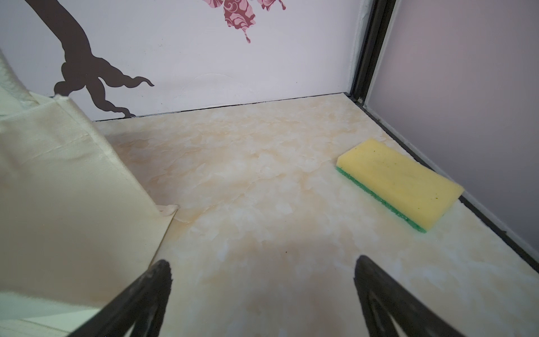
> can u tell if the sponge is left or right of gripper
Looks like right.
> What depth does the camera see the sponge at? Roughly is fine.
It's about 223 millimeters away.
